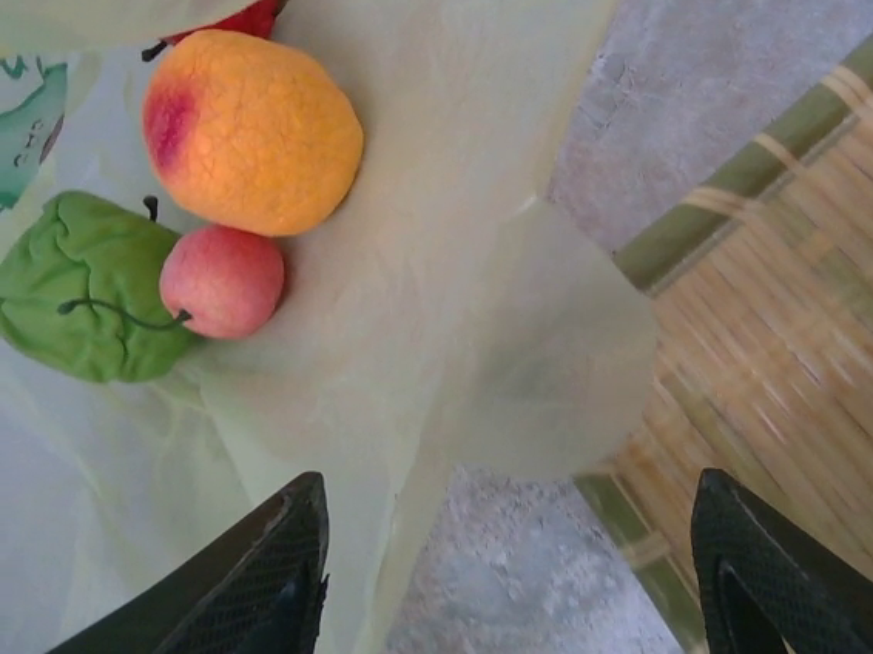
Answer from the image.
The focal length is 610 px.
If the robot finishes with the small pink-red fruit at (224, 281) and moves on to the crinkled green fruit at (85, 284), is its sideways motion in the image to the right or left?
left
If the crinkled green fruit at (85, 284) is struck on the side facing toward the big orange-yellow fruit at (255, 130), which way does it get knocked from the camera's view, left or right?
left
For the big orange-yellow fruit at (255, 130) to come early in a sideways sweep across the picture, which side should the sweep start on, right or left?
left
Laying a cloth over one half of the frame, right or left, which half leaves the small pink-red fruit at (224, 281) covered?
left
